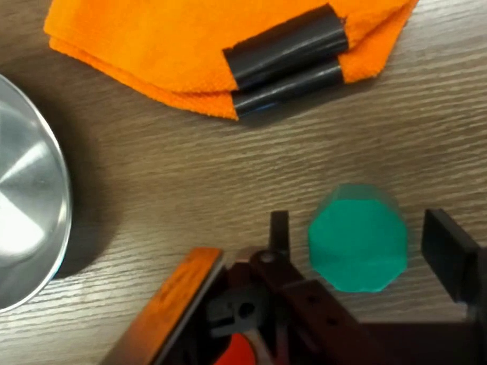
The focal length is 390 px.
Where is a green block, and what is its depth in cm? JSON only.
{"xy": [358, 228], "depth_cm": 16.4}
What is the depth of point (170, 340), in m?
0.09
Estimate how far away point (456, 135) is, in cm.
18.6
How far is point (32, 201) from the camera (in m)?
0.23
